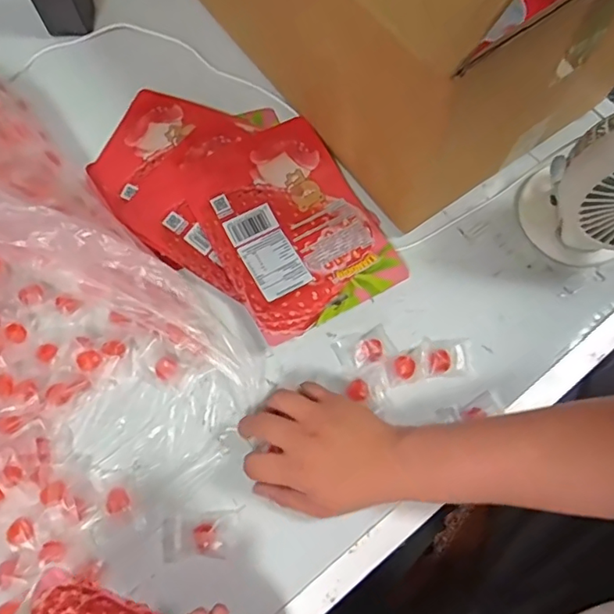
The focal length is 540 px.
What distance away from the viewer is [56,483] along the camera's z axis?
0.456 m

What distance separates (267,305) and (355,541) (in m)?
0.222

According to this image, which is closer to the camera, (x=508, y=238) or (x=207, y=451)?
(x=207, y=451)

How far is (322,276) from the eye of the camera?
52.7 cm

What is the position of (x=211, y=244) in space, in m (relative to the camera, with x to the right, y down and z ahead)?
(-0.095, -0.062, 0.538)

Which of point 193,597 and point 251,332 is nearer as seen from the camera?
point 193,597

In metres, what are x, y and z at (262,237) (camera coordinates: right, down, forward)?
(-0.044, -0.070, 0.548)

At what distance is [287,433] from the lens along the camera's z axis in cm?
44.6

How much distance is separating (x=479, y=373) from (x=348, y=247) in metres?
0.173

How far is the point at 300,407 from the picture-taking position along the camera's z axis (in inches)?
17.82

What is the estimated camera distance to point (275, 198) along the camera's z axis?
0.555 metres

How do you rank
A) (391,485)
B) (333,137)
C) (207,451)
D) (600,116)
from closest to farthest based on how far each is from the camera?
(391,485) < (207,451) < (333,137) < (600,116)

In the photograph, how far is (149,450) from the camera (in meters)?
0.487

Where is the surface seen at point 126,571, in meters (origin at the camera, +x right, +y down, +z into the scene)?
(-0.148, 0.217, 0.446)

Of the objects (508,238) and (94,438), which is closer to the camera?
(94,438)

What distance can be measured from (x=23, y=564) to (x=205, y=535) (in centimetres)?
14.8

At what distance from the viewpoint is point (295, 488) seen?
43.0 centimetres

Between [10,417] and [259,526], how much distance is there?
238mm

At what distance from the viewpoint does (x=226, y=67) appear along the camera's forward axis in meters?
0.631

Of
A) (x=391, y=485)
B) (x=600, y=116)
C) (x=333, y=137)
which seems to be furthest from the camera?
(x=600, y=116)

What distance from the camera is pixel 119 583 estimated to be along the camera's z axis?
439 millimetres

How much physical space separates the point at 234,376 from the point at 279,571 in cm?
16.9

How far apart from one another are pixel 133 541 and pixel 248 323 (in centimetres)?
21.4
